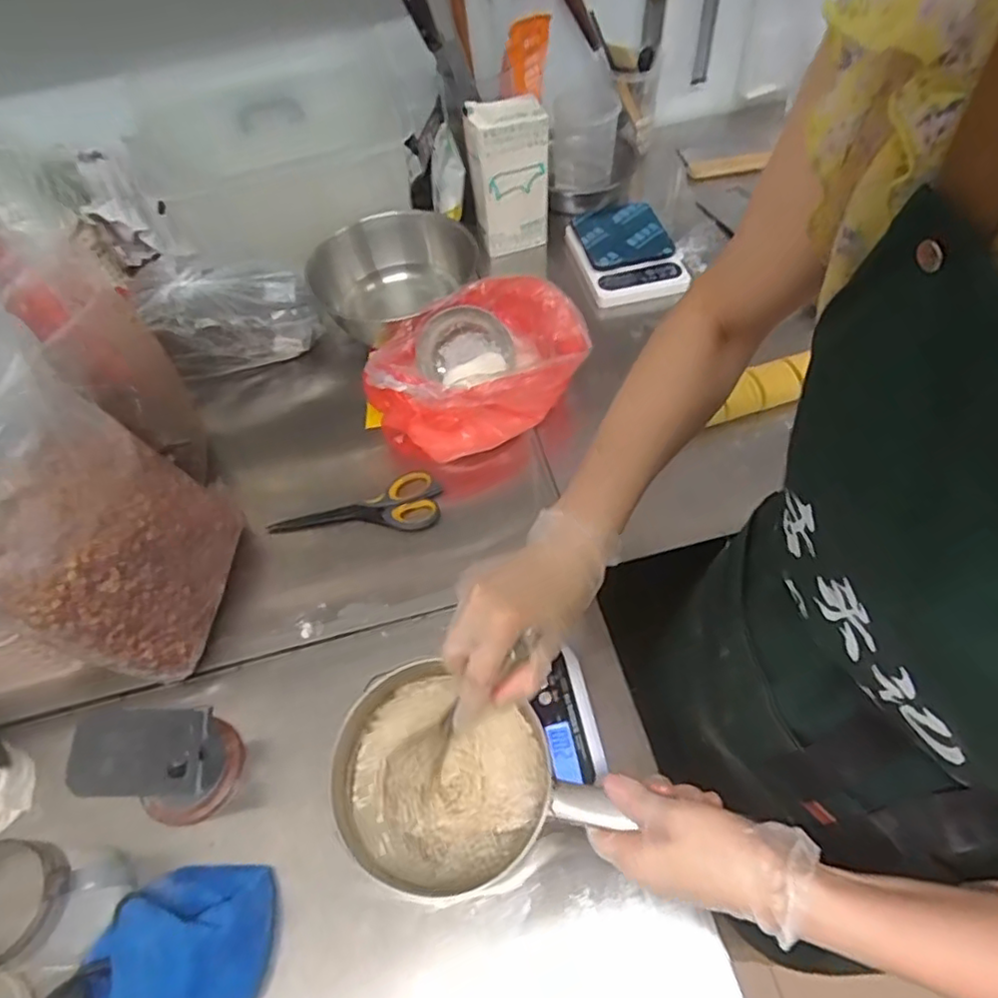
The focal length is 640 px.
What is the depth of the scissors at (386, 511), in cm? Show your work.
Edges: (271, 533), (429, 474)
Actual span parallel to the image plane ≈ 19.5 cm
Apparent span = sqrt((429 - 271)^2 + (533 - 474)^2) = 169 px
Distance = focal length * actual span / apparent span = 640 * 19.5 / 169 = 73.8 cm
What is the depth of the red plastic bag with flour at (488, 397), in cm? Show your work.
Edges: (382, 427), (579, 311)
Actual span parallel to the image plane ≈ 27.2 cm
Apparent span = sqrt((579 - 382)^2 + (427 - 311)^2) = 229 px
Distance = focal length * actual span / apparent span = 640 * 27.2 / 229 = 76.0 cm
